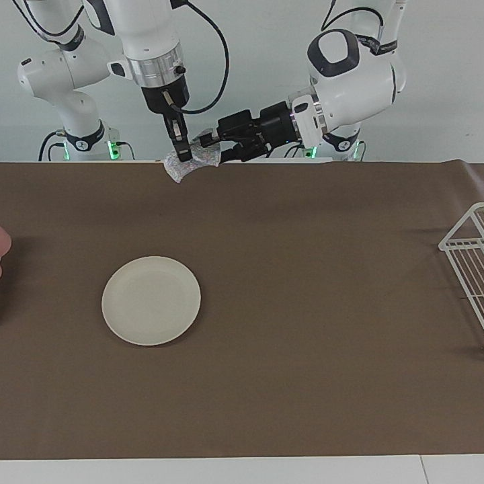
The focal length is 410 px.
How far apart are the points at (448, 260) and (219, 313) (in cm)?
60.0
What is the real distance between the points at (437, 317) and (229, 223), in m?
0.550
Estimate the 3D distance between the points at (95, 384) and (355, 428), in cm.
53.3
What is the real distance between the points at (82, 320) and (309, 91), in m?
0.679
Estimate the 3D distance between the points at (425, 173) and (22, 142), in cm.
171.2
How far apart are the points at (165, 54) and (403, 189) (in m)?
0.862
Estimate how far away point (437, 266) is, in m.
1.043
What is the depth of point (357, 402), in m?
0.848
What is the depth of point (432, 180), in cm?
121.7
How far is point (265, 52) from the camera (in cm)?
162.6
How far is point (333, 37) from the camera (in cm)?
71.3
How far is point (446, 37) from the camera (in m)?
1.617
